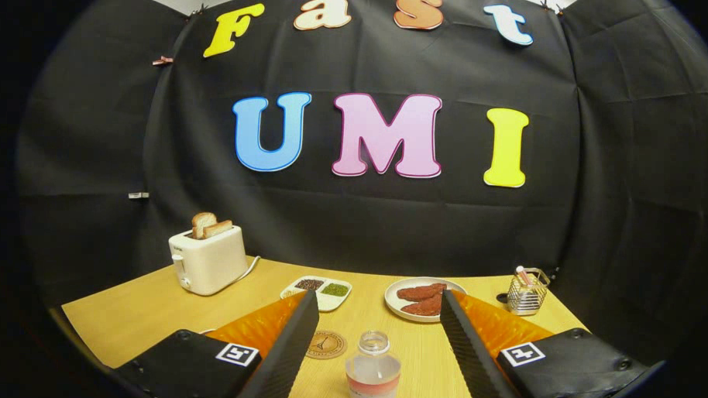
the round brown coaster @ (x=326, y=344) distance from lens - 36.4 cm
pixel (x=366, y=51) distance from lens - 73.6 cm
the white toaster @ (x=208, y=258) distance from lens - 52.9 cm
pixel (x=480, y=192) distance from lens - 71.1 cm
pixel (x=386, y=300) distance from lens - 47.7 cm
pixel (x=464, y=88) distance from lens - 68.9 cm
